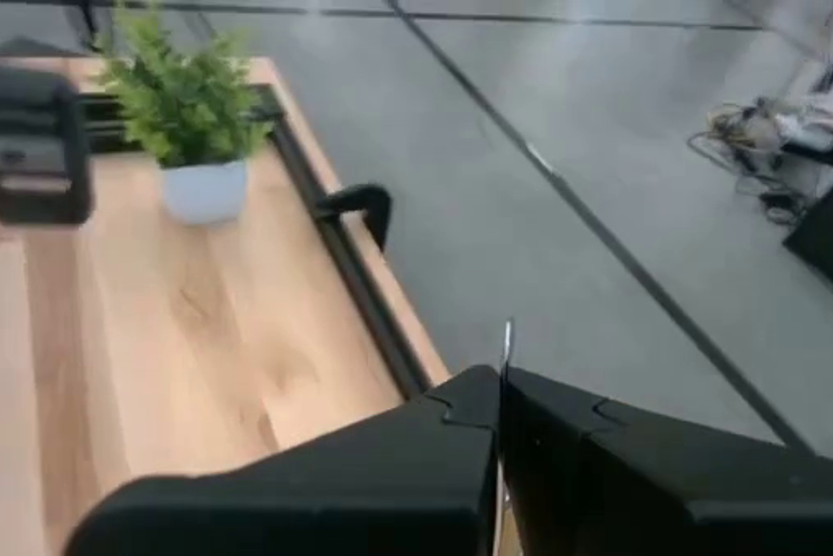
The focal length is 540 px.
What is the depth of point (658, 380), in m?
1.620
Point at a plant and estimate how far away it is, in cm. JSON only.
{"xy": [186, 97], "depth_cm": 37.8}
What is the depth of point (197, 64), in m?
0.378
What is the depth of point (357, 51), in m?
2.479
